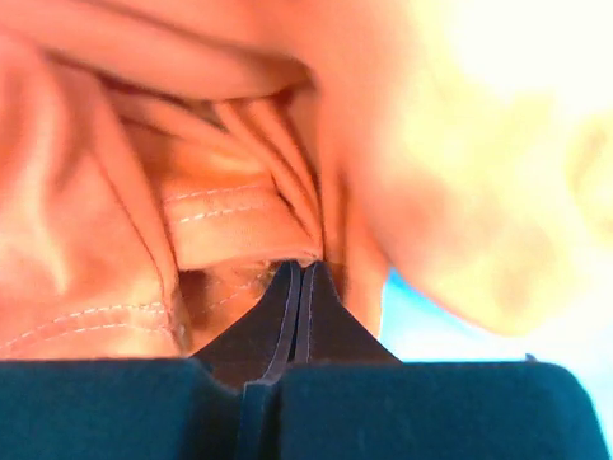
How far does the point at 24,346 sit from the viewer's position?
134 mm

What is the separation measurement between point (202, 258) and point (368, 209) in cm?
4.7

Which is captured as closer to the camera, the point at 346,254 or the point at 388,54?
the point at 388,54

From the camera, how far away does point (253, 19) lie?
4.85 inches

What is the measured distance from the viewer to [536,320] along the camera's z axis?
15.1 cm

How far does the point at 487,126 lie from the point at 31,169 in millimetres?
119

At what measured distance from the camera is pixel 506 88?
5.13 inches

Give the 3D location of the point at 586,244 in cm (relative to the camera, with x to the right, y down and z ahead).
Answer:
(8.4, 0.4, 14.6)

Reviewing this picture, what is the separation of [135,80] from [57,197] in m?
0.04

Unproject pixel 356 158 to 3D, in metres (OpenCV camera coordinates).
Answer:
(0.013, -0.019, 0.131)

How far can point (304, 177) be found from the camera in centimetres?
14.1

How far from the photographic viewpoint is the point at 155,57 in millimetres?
127

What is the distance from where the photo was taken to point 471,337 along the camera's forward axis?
0.16m

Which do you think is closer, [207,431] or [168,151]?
[207,431]

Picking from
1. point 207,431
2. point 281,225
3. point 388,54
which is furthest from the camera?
point 281,225

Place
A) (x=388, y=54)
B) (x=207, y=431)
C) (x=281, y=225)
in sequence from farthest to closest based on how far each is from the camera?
1. (x=281, y=225)
2. (x=388, y=54)
3. (x=207, y=431)

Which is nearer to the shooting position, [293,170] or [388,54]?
[388,54]

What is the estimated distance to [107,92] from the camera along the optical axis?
0.450 feet

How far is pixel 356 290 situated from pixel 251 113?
59 mm

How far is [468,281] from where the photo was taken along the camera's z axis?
149mm

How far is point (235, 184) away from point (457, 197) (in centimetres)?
6.2

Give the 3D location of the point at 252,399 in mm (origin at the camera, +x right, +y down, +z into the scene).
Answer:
(-5, 15, 46)

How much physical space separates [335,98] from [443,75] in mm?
28
